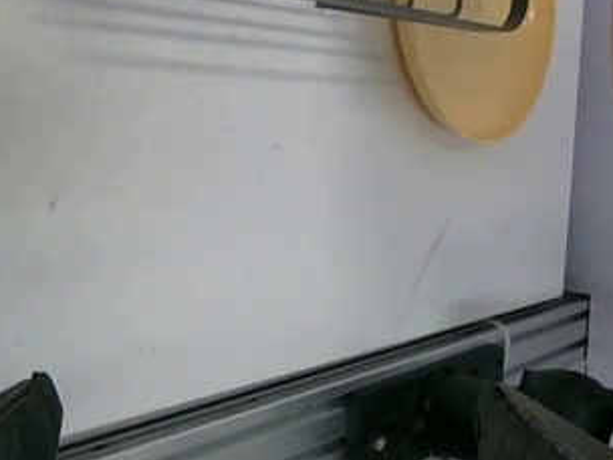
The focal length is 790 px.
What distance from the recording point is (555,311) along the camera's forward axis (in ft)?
2.474

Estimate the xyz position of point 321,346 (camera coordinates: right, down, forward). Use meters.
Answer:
(0.010, 0.075, 0.505)

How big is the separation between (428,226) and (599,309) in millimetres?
317

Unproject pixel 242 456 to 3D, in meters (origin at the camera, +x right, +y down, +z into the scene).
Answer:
(-0.038, 0.134, 0.456)

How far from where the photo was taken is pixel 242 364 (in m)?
0.452

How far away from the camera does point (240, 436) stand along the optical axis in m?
0.454

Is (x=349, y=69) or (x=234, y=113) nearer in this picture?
(x=234, y=113)

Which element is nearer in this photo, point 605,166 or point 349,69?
point 349,69

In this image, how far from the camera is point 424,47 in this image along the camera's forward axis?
0.546 metres

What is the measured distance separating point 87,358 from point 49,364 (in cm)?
2.1

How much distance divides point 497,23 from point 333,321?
0.272 metres

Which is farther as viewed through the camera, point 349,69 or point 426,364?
point 426,364

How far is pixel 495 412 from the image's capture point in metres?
0.137

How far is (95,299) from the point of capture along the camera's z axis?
1.231 ft

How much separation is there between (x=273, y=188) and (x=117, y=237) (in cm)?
10.9

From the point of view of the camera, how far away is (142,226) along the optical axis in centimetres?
39.3

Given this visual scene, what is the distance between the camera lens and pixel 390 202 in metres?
0.545

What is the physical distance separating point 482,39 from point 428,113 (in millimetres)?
81

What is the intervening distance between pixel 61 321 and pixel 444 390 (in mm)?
308

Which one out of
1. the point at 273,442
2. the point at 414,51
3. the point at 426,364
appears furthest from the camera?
the point at 426,364

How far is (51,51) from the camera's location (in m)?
0.352

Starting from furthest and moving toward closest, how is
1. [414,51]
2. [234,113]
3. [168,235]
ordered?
1. [414,51]
2. [234,113]
3. [168,235]

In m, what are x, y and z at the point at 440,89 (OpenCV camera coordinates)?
(0.094, -0.097, 0.565)
